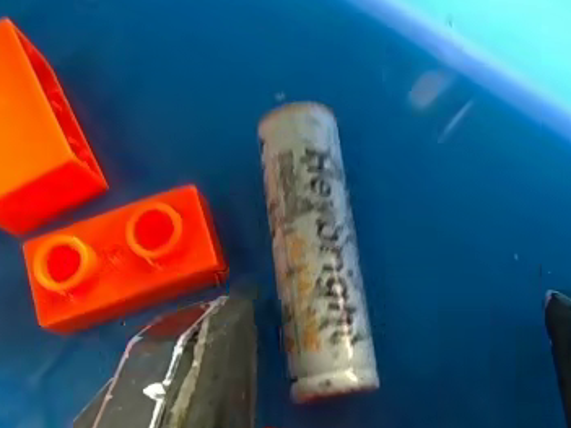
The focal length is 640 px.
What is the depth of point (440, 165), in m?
0.111
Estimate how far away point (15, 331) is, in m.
0.110
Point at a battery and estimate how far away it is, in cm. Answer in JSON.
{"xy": [319, 253], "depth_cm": 10.3}
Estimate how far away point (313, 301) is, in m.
0.100
